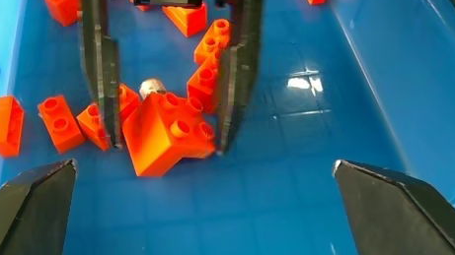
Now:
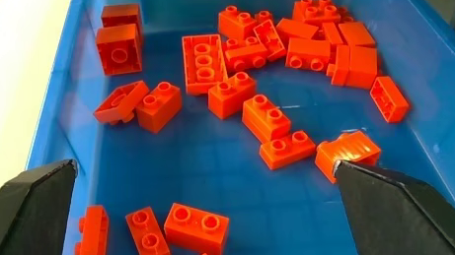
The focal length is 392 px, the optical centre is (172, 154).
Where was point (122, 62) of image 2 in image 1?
out of view
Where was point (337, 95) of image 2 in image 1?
out of view
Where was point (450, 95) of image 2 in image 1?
out of view
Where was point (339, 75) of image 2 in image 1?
out of view
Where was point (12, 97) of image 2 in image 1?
out of view
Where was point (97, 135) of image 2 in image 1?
[15, 33]
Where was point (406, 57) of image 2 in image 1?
out of view
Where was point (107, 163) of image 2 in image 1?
[25, 60]
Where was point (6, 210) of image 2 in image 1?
on the gripper
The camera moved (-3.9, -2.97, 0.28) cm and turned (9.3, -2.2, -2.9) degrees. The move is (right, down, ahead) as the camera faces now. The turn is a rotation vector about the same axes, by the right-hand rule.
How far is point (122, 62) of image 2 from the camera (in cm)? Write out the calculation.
Match in image 1: out of view, so can't triangulate
Depth ≈ 30.6 cm
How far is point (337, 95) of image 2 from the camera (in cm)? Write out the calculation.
Match in image 1: out of view, so can't triangulate
Depth ≈ 27.5 cm
